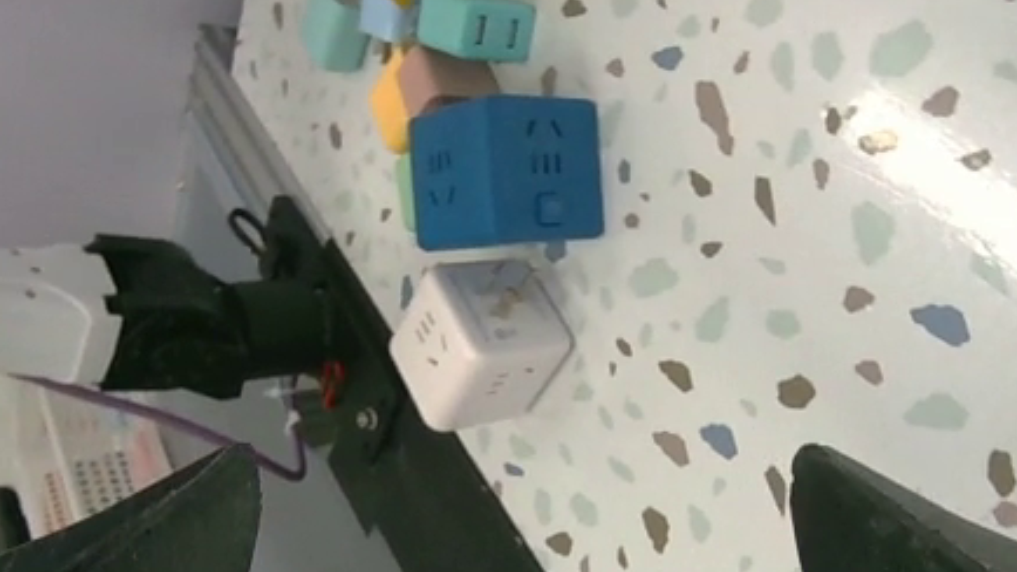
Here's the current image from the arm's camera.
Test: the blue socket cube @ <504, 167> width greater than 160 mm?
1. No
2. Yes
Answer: 1. No
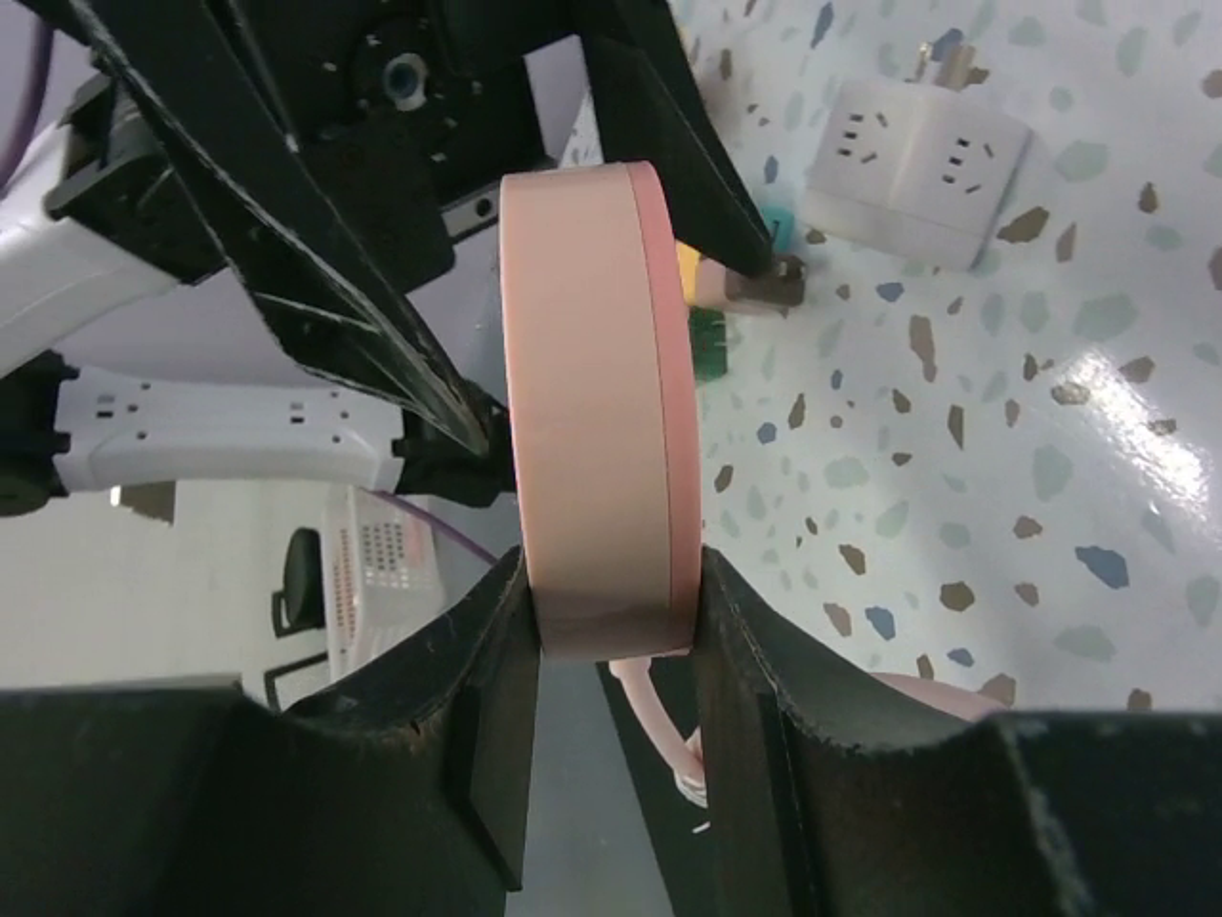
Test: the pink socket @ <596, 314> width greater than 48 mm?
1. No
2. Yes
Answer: 1. No
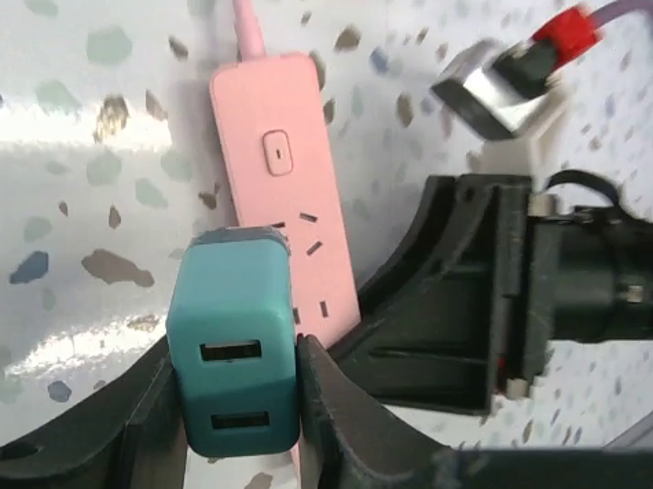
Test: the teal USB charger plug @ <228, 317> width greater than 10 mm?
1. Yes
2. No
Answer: 1. Yes
